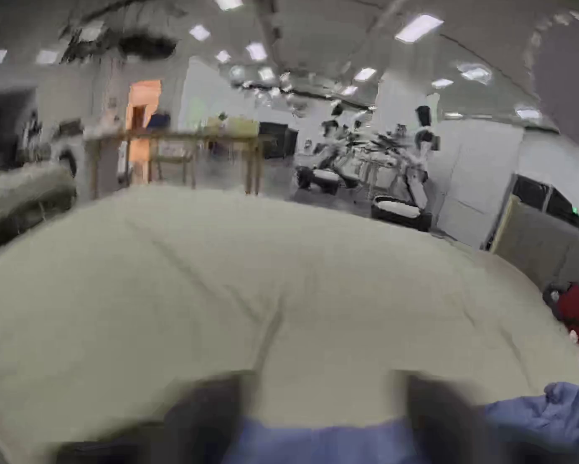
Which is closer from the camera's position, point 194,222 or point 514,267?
point 194,222

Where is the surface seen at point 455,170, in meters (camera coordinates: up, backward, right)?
(0.969, -2.747, 2.277)

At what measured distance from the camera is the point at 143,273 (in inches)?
15.56

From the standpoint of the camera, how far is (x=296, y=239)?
2.175 ft

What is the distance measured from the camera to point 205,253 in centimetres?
50.3

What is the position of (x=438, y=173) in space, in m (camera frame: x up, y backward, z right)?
(0.973, -3.107, 2.220)

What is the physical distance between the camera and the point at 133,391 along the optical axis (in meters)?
0.184

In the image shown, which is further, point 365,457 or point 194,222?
point 194,222

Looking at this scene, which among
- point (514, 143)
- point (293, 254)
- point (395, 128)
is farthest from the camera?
point (395, 128)

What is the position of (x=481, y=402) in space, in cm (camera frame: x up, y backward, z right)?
(-24.2, -20.3, 27.6)

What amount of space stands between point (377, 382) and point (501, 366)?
28.4cm

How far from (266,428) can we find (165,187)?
43.48 inches

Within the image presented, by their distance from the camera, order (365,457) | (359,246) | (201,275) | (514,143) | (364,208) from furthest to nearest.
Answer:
(364,208) → (514,143) → (359,246) → (201,275) → (365,457)

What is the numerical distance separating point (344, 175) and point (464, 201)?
8.226 feet

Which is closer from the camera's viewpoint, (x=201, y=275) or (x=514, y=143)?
(x=201, y=275)

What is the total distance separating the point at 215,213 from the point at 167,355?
1.897 feet

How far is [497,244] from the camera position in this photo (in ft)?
3.319

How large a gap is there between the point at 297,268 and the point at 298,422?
336mm

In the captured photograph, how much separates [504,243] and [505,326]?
884mm

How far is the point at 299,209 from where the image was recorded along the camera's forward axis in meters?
0.970

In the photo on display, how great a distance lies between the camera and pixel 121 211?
692 millimetres

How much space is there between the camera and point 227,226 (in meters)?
0.680

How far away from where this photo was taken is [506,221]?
971 millimetres
